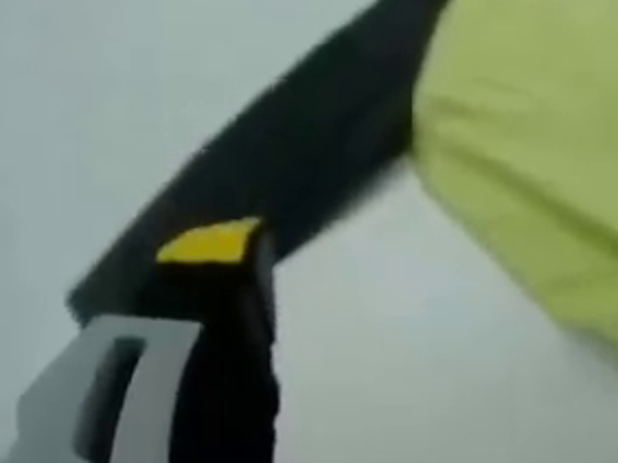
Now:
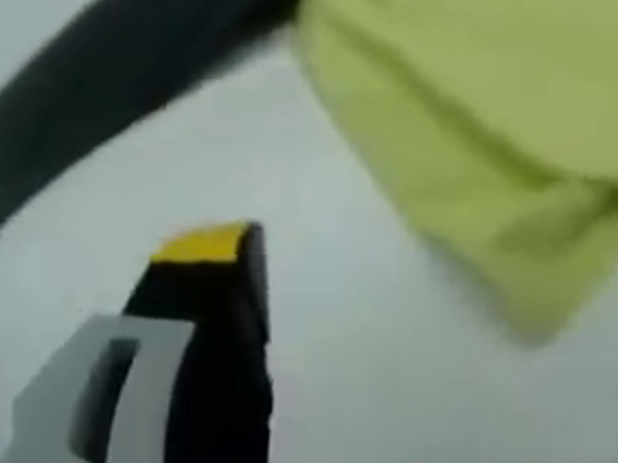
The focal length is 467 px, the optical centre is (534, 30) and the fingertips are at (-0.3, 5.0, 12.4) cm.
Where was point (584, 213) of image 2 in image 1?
out of view
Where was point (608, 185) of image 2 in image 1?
out of view
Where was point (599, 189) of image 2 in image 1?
out of view
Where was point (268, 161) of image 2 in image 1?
[417, 281]
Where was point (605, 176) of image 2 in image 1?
out of view
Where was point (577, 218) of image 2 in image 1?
out of view
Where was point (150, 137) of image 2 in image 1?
[298, 274]
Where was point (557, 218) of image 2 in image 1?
out of view
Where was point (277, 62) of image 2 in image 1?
[406, 194]
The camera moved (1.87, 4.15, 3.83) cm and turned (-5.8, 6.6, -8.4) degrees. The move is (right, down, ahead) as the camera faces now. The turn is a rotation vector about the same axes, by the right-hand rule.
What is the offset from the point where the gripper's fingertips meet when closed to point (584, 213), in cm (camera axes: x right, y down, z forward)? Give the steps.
In image 1: out of view, so can't triangulate
Estimated depth ~ 20.7 cm
Right of the camera ~ 2.3 cm
Down from the camera ~ 8.6 cm
Offset = (right, down, depth) - fingertips = (2.3, 8.6, 20.7) - (-0.3, 5.0, 12.4) = (2.6, 3.6, 8.3) cm
Between the fingers? no
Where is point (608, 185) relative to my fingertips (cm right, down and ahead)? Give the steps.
In image 1: out of view, so can't triangulate
Estimated depth ~ 21.2 cm
Right of the camera ~ 3.5 cm
Down from the camera ~ 7.4 cm
Offset = (right, down, depth) - fingertips = (3.5, 7.4, 21.2) - (-0.3, 5.0, 12.4) = (3.8, 2.4, 8.8) cm
Between the fingers? no
